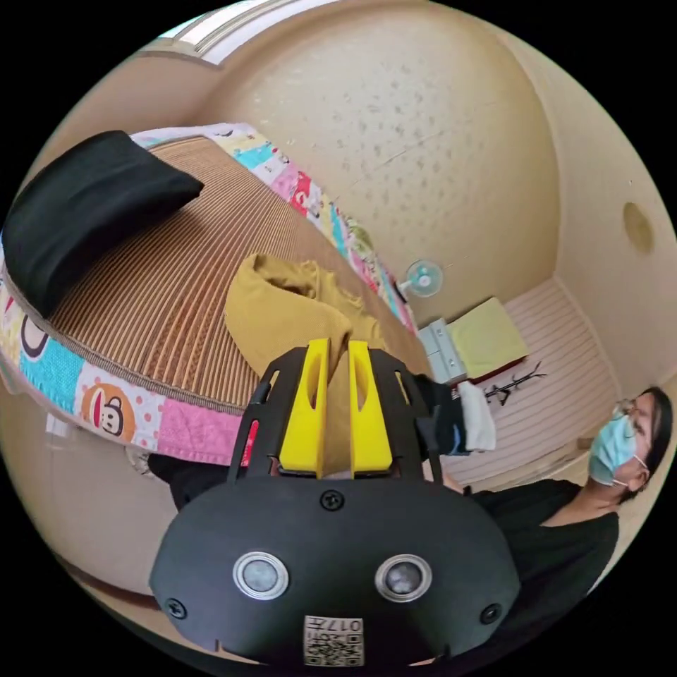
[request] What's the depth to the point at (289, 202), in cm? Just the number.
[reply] 85.5
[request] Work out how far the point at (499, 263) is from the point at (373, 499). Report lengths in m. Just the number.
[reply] 3.295
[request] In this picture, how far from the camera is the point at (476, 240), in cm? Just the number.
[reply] 189.1
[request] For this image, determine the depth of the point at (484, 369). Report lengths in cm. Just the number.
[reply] 241.9
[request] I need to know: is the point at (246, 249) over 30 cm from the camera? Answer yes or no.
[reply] Yes
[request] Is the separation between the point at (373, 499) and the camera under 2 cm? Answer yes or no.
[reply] No
